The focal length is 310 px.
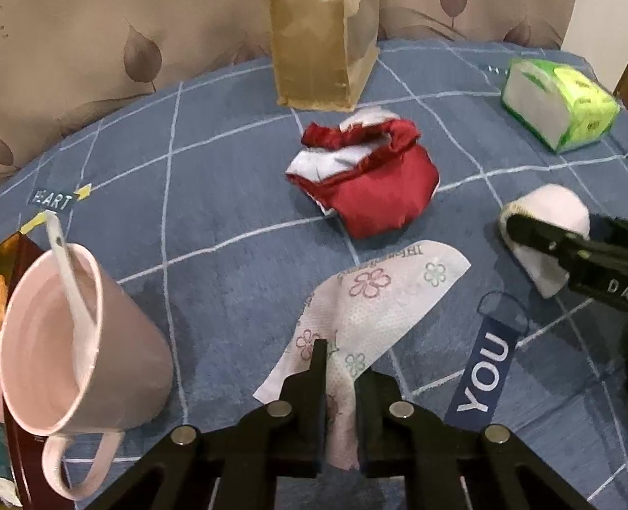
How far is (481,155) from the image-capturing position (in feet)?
0.760

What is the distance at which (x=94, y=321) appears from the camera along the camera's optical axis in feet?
0.453

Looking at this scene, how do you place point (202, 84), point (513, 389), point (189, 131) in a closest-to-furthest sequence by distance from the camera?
point (513, 389)
point (189, 131)
point (202, 84)

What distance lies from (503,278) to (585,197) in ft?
0.493

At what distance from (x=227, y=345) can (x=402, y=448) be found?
13.0 centimetres

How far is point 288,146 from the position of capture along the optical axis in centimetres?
25.1

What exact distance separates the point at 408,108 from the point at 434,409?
0.263 metres

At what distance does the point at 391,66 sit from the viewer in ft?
1.040

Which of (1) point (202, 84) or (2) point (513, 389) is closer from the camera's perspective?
(2) point (513, 389)

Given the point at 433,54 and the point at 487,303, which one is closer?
the point at 487,303

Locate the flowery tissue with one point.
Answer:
(369,306)

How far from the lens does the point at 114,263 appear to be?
0.209 m

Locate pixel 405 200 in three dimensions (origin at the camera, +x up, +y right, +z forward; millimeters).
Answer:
(31, 51, 168)

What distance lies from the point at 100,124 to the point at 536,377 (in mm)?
535

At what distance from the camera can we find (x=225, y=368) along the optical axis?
0.164m

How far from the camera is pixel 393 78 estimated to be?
301mm

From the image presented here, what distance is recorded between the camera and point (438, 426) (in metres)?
0.065

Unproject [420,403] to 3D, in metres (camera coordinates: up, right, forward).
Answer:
(-0.080, 0.056, 0.144)
